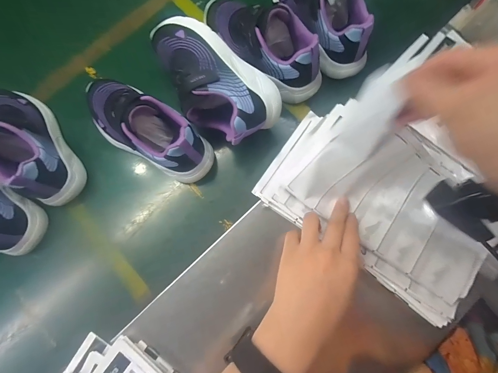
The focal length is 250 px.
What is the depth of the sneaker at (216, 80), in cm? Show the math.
Edge pixels: (154, 27), (271, 127)
Real size across the view ≈ 21.9 cm
Apparent size = √((271 - 154)² + (127 - 27)²) = 154 px
Distance from the camera = focal length × real size / apparent size = 250 × 21.9 / 154 = 35.6 cm
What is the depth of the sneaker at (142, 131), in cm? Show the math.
Edge pixels: (85, 92), (213, 163)
Real size across the view ≈ 20.2 cm
Apparent size = √((213 - 85)² + (163 - 92)²) = 146 px
Distance from the camera = focal length × real size / apparent size = 250 × 20.2 / 146 = 34.6 cm
